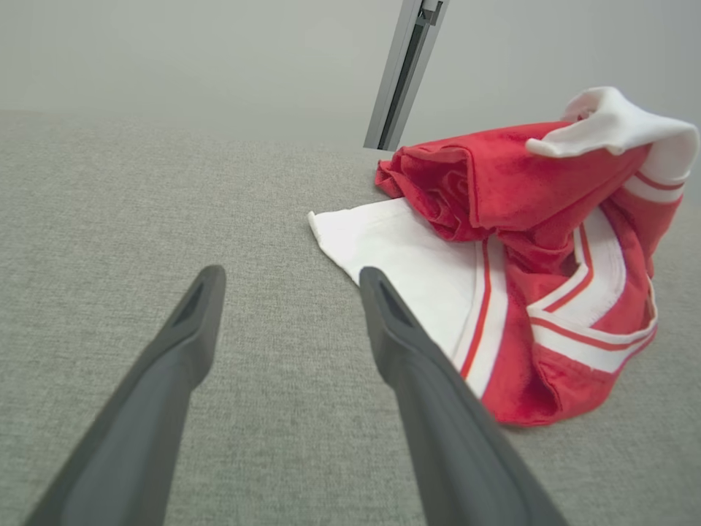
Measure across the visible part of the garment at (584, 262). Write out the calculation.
Actual size ~ 14.5 cm
Endpoints: (455, 137), (655, 331)
Size in the image = sqrt((655 - 455)**2 + (331 - 137)**2) = 279 px
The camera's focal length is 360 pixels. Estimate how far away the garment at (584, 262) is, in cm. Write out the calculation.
Depth = focal length * actual size / size in the image = 360 * 14.5 / 279 = 18.7 cm
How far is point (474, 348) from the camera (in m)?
0.173
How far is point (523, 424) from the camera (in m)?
0.145
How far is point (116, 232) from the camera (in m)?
0.212
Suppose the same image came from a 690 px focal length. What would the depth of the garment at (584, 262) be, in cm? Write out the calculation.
Depth = focal length * actual size / size in the image = 690 * 14.5 / 279 = 35.9 cm
